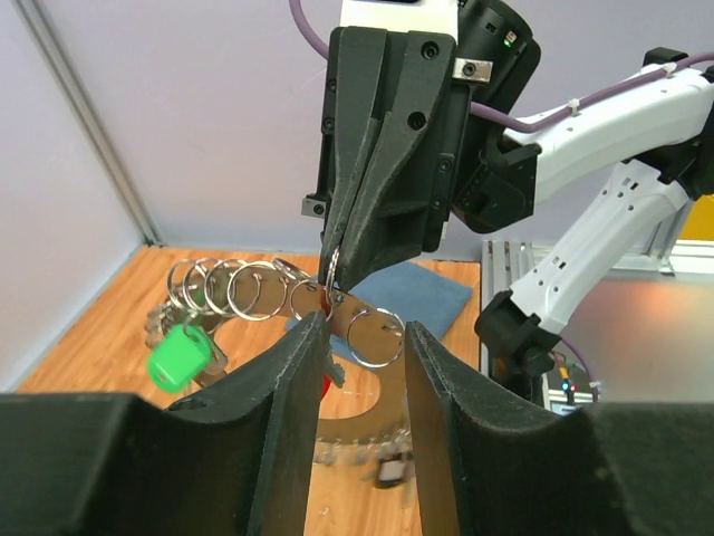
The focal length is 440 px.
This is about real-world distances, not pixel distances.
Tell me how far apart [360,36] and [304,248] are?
2.448 ft

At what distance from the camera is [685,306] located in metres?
0.668

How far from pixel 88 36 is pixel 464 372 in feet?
2.881

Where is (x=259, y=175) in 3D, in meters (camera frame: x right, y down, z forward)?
(-0.198, -0.182, 0.826)

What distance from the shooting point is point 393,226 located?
0.209 m

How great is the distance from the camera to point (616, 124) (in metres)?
0.343

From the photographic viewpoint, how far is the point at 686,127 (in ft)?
1.214

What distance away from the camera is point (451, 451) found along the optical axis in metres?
0.064

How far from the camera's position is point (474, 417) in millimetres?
66

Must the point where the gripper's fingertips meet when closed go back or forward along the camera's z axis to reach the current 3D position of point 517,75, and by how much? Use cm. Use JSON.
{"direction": "forward", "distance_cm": 13.8}

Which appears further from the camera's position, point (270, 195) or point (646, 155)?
point (270, 195)

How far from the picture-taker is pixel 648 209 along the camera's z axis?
42.0 centimetres

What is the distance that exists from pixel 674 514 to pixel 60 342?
90.5cm

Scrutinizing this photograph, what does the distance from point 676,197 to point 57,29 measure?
91.9cm

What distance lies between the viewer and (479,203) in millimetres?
318

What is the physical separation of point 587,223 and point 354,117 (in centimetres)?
36.6

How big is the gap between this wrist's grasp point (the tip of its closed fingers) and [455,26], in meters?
0.156

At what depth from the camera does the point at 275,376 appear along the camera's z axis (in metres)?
0.090

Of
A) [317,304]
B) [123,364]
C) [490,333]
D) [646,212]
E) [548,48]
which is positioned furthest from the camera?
[123,364]

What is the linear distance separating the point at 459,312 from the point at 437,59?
544mm

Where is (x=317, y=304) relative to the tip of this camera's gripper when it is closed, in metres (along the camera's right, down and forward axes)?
(-0.017, -0.006, 0.020)

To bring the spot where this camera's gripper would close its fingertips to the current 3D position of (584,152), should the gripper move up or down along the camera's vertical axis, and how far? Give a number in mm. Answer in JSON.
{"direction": "up", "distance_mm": 114}

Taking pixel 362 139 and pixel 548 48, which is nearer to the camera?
pixel 362 139

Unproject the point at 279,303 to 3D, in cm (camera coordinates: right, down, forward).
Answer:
(-3.4, 1.3, 17.6)

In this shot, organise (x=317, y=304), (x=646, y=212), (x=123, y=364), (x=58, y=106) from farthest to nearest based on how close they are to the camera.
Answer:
1. (x=58, y=106)
2. (x=123, y=364)
3. (x=646, y=212)
4. (x=317, y=304)

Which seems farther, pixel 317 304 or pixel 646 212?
pixel 646 212

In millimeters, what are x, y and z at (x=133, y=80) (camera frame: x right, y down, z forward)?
(-400, -331, 747)
